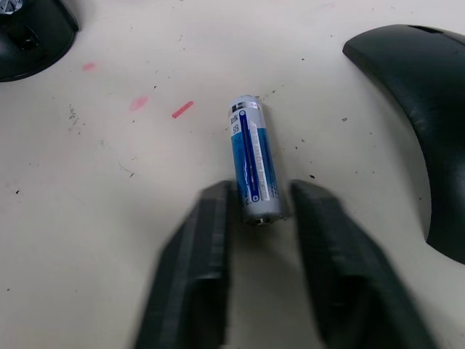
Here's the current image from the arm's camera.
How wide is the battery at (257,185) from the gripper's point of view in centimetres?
1.3
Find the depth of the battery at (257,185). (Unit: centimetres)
9.4
